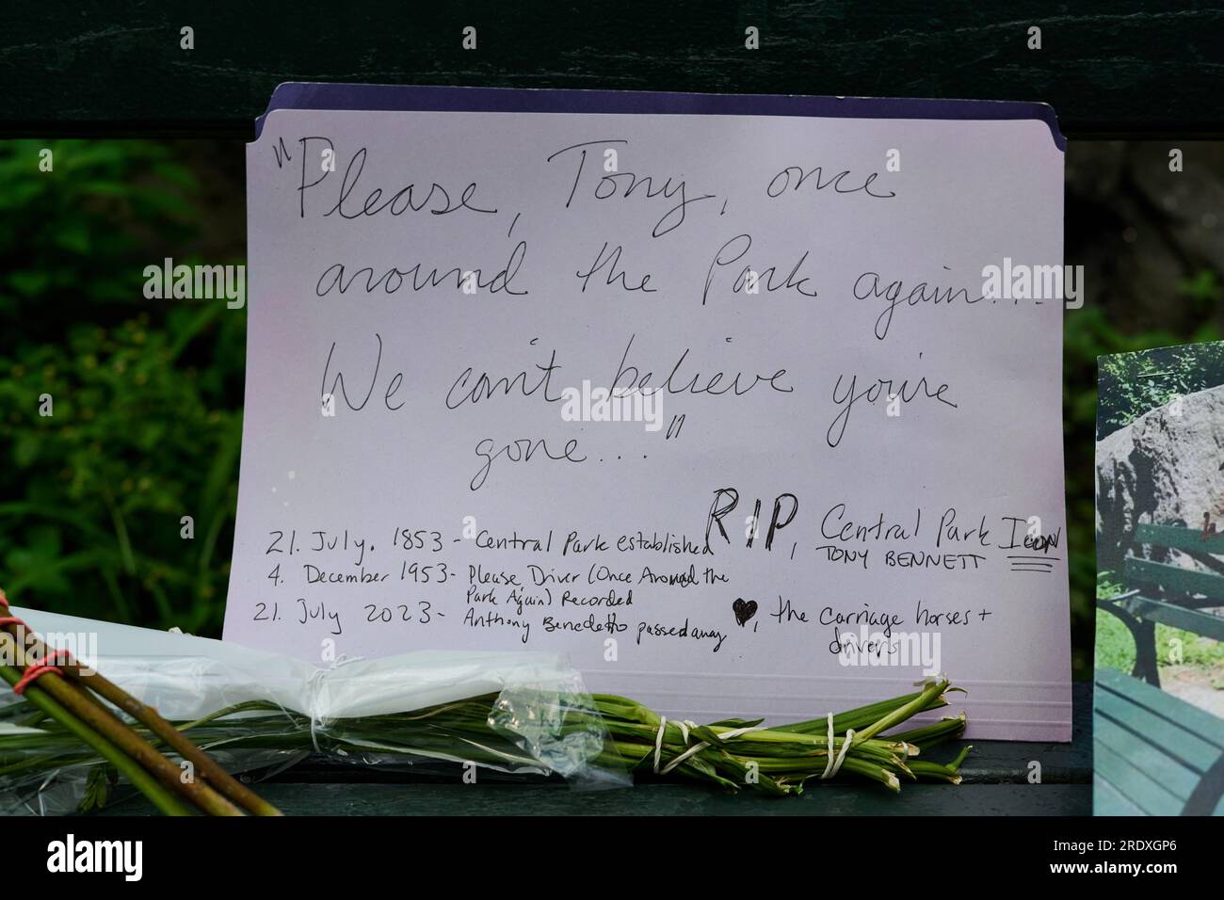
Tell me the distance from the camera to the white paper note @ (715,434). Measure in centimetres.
58
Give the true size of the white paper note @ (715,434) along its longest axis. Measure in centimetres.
30
